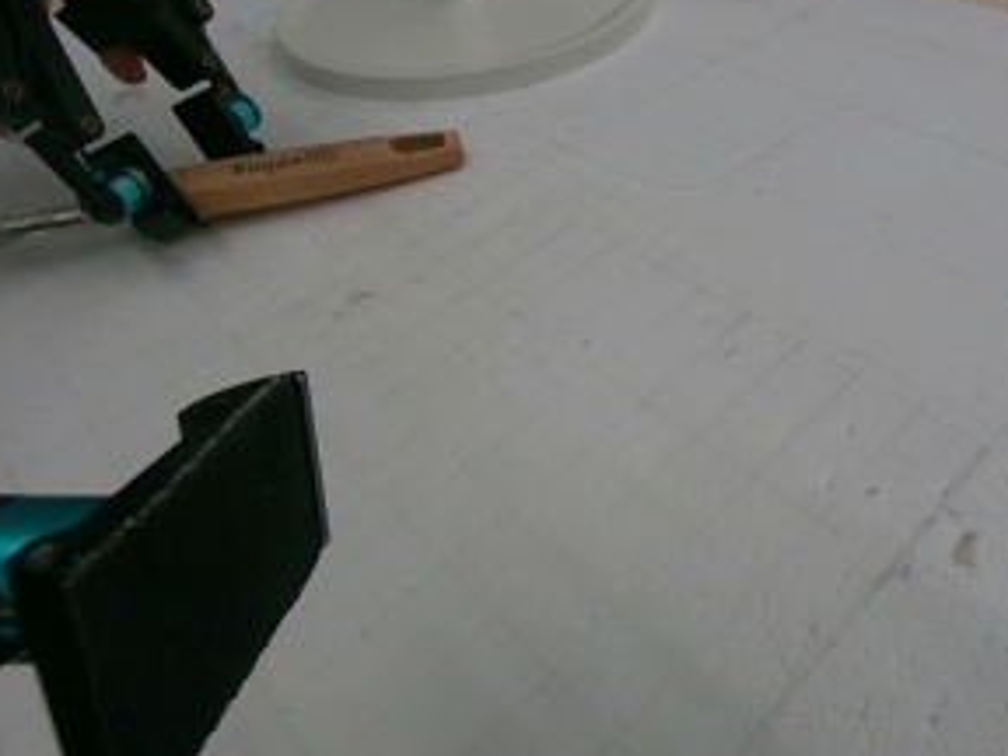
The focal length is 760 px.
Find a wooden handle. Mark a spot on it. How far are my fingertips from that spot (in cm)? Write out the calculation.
Where the fingertips would meet: at (657, 411), depth ≈ 11.2 cm
Wooden handle: at (257, 183), depth ≈ 28.8 cm
Ahead = object depth − fingertip depth = 28.8 − 11.2 = 17.6 cm
Right of the fingertips ≈ -13.8 cm
Down from the fingertips ≈ -7.6 cm
Straight-line distance = √(ahead² + right² + down²) = √(17.6² + (-13.8)² + (-7.6)²) = 23.6 cm
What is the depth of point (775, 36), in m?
0.38
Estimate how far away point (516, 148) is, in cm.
32.3
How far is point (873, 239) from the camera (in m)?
0.26
